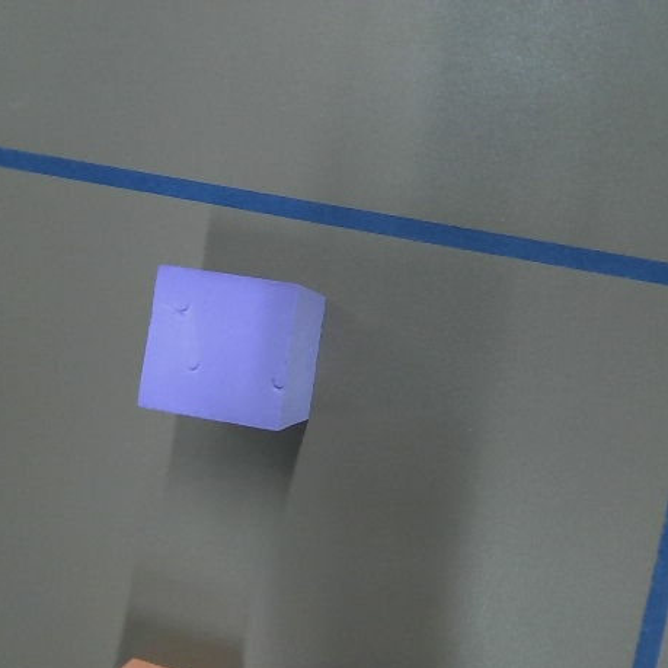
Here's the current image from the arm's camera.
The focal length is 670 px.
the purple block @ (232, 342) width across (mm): 76
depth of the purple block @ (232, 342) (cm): 27.7
